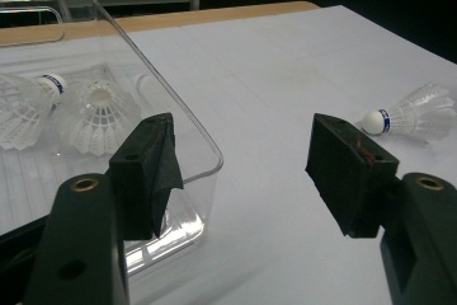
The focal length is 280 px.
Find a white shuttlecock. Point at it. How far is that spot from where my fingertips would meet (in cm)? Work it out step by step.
Where the fingertips would meet: at (241, 140), depth ≈ 10.8 cm
White shuttlecock: at (419, 118), depth ≈ 28.7 cm
Ahead = object depth - fingertip depth = 28.7 - 10.8 = 17.9 cm
Right of the fingertips ≈ 19.5 cm
Down from the fingertips ≈ -3.1 cm
Straight-line distance = sqrt(ahead^2 + right^2 + down^2) = sqrt(17.9^2 + 19.5^2 + (-3.1)^2) = 26.7 cm
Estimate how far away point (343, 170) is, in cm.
8.8
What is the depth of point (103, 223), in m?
0.06
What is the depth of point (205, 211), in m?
0.17
